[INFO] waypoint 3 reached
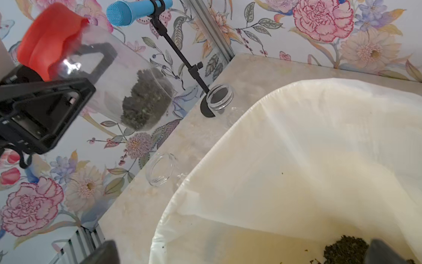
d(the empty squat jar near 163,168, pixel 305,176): 560 mm
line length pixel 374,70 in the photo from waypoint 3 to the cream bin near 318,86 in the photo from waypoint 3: 409 mm
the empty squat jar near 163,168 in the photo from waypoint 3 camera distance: 812 mm
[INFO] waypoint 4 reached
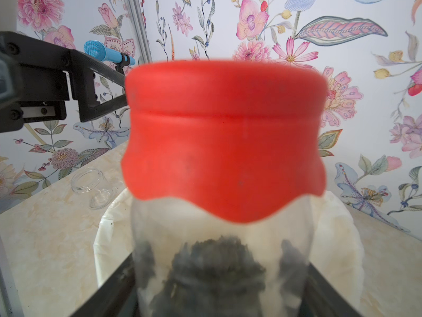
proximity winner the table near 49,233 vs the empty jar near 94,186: the table
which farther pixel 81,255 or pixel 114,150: pixel 114,150
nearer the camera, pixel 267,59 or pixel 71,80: pixel 71,80
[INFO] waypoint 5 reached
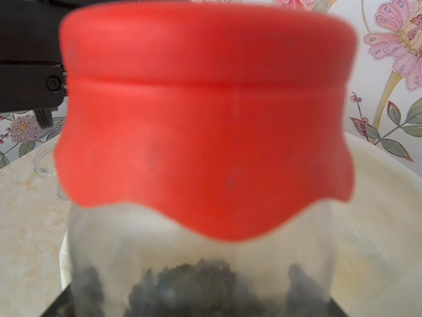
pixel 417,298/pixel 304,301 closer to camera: pixel 304,301
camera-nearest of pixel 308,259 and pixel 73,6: pixel 73,6
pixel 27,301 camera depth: 453 mm
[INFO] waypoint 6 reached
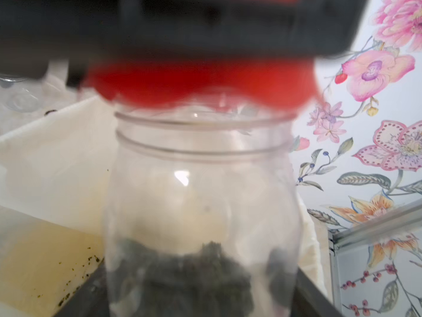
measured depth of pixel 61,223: 210 mm
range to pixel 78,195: 216 mm
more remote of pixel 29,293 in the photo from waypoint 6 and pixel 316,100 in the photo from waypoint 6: pixel 316,100 in the photo from waypoint 6
